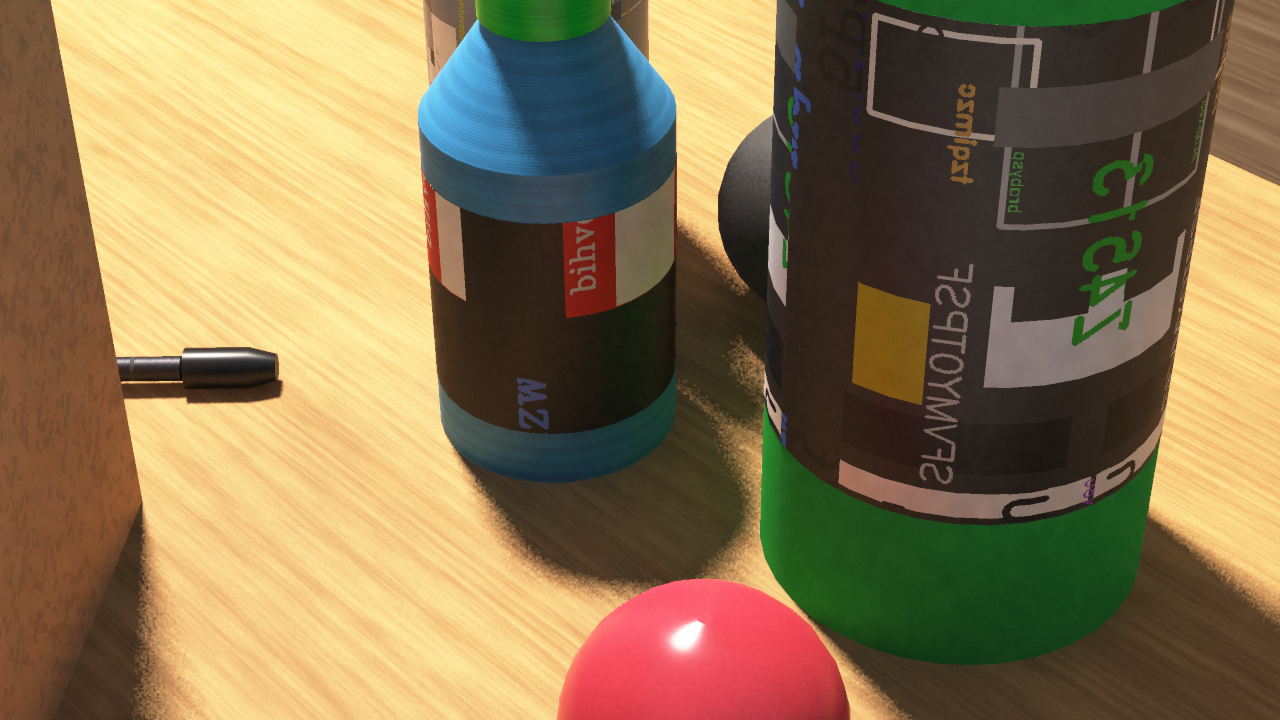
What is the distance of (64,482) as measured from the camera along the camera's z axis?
1.539 feet

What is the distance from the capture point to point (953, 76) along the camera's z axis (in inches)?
15.59

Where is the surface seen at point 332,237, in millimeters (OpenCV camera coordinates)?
(-86, -34, 618)

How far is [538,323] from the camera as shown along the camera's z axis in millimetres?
503

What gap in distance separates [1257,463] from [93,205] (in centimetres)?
32.9

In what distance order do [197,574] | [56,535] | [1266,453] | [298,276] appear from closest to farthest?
[56,535] < [197,574] < [1266,453] < [298,276]

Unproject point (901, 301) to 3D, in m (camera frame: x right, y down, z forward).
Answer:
(0.051, -0.011, 0.428)

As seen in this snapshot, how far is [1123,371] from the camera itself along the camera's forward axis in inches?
17.42

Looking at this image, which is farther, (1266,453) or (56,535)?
(1266,453)

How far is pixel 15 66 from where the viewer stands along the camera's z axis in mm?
430

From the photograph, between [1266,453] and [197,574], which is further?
[1266,453]

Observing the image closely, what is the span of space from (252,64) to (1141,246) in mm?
359

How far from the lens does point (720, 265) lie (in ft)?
1.99

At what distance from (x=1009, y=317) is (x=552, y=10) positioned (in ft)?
0.40

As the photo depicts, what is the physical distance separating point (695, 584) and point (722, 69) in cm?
30.5

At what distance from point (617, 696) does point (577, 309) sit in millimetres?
122

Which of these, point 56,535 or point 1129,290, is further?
point 56,535

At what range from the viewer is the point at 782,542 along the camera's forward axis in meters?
0.49

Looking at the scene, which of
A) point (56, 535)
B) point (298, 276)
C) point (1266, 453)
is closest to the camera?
point (56, 535)

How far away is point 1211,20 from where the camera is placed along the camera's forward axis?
1.327 ft

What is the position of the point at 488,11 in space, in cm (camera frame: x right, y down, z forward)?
(-3.3, -7.6, 47.8)

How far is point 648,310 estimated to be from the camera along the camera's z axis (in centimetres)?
51.4

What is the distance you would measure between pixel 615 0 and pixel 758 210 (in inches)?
2.62
